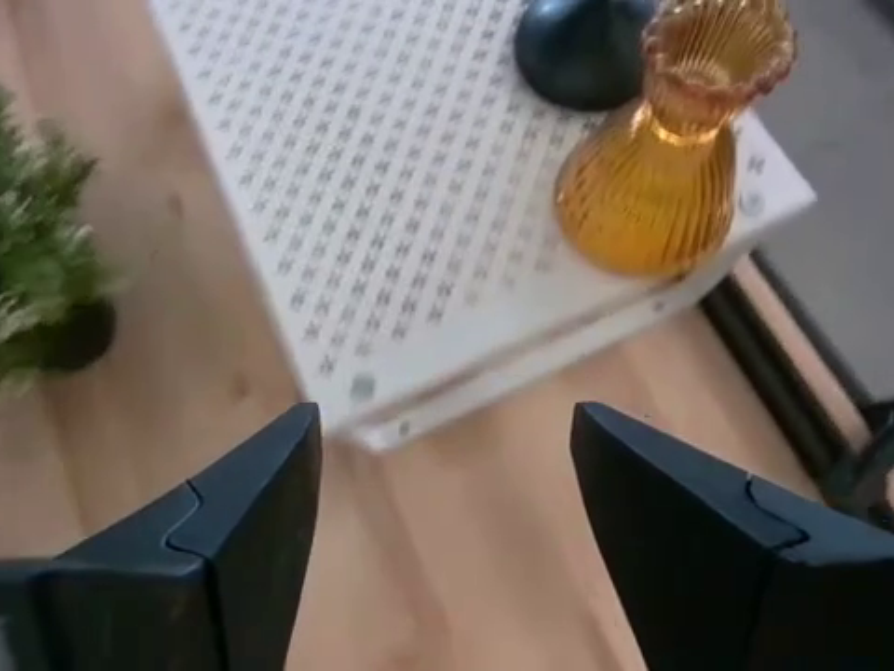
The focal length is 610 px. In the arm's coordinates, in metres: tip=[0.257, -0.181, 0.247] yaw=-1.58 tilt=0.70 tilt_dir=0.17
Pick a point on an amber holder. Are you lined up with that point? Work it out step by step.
Amber holder: pixel (673, 140)
Going straight down, the gripper lands at: (484, 506)
Offset right in the picture ~ 0.070 m
Offset up in the picture ~ 0.108 m
Picture right, in the arm's axes = (cos(yaw), sin(yaw)) = (cos(-1.58), sin(-1.58)) = (-0.009, -1.000)
Picture up, in the arm's axes = (-sin(yaw), cos(yaw)) = (1.000, -0.009)
Move = offset right * picture right + offset up * picture up = 0.070 * (-0.009, -1.000) + 0.108 * (1.000, -0.009) = (0.107, -0.071) m
Goal = tip + move = (0.257, -0.181) + (0.107, -0.071) = (0.364, -0.252) m
Distance to move = sqrt(0.107**2 + (-0.071)**2) = 0.128 m
Lined up (within 0.02 m)? 0.128 >= 0.02, so no
